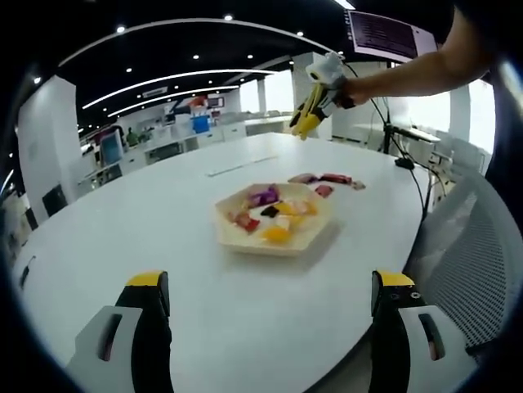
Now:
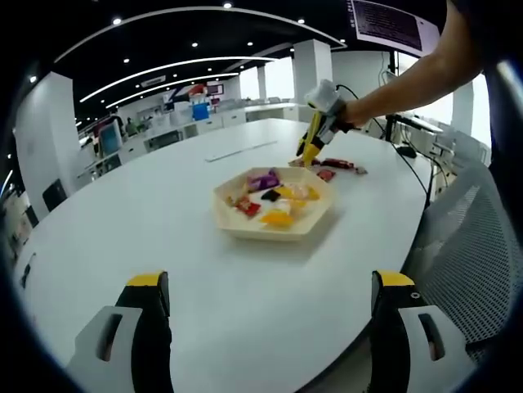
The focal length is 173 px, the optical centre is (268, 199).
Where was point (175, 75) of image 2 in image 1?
[176, 87]
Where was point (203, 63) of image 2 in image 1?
[203, 75]
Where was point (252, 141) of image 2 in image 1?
[253, 155]
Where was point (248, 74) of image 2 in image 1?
[248, 87]
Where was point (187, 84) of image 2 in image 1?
[188, 96]
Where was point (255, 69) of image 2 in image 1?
[255, 82]
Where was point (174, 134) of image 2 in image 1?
[175, 146]
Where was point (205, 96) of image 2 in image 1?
[206, 108]
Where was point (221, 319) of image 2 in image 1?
[221, 331]
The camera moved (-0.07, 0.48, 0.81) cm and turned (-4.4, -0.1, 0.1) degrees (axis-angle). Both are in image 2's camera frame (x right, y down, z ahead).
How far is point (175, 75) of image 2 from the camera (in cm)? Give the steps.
Same point in image 1: (176, 87)
Lens distortion: too large to triangulate
Depth ≈ 444.8 cm
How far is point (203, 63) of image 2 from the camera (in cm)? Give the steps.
Same point in image 1: (203, 75)
Lens distortion: too large to triangulate
Depth ≈ 430.7 cm
